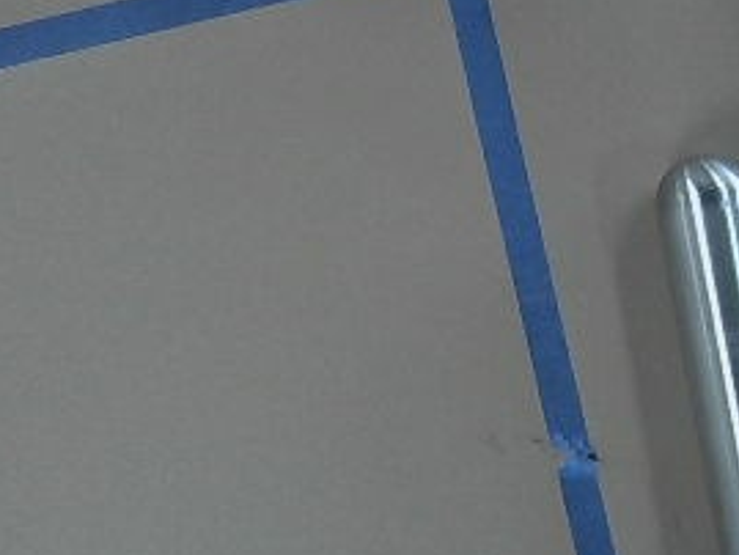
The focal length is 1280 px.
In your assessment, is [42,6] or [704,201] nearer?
[704,201]

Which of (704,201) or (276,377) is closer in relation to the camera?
(704,201)

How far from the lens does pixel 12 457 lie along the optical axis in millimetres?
343

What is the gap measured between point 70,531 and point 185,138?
108mm

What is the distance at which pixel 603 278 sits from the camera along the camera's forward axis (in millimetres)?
327

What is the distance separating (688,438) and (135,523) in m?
0.15

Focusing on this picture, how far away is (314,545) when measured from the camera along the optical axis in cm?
33.8

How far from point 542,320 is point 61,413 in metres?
0.13

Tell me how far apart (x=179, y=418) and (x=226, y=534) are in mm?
33

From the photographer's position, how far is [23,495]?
34.4 centimetres

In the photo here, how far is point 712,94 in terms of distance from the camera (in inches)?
12.64

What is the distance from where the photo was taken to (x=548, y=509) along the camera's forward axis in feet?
1.09

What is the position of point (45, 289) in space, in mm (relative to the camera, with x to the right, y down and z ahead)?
(-84, 3, 339)

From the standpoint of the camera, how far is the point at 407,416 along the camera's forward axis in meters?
0.33

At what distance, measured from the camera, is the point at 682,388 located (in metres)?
0.33

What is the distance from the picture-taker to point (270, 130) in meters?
0.33

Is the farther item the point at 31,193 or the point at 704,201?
the point at 31,193

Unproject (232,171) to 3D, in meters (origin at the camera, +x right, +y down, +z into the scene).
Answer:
(-0.035, -0.027, 0.332)

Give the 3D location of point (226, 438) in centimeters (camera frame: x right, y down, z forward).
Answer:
(-3.7, 4.2, 33.8)

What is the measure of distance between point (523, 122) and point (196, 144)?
0.08 m
